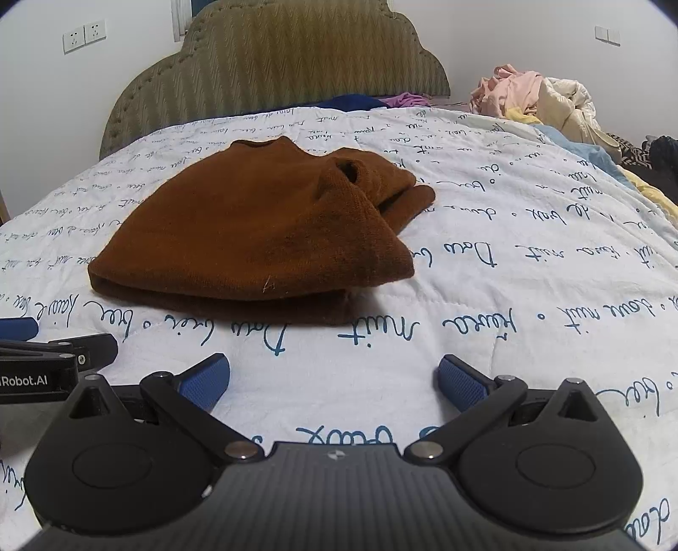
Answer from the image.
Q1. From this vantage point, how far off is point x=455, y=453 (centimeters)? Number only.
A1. 5.6

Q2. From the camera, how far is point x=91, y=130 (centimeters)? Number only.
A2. 78.6

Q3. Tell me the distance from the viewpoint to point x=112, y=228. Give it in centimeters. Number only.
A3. 27.2

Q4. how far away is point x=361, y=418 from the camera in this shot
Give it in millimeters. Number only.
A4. 120

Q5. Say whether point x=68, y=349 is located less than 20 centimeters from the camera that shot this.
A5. Yes

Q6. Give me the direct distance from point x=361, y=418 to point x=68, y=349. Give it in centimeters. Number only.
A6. 14.7

